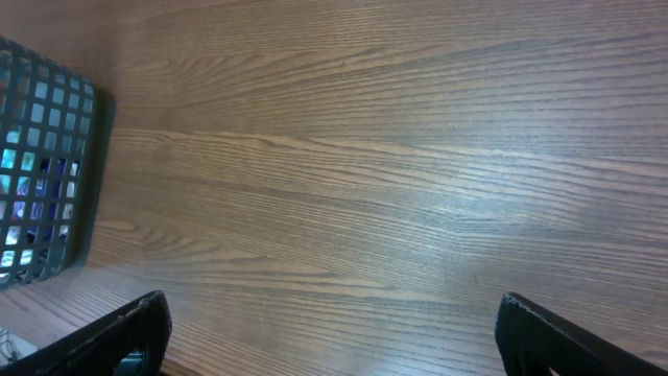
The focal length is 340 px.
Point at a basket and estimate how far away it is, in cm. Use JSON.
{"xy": [56, 110], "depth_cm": 51.4}
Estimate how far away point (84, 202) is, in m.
0.587
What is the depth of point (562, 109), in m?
0.337
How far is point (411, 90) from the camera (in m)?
0.400
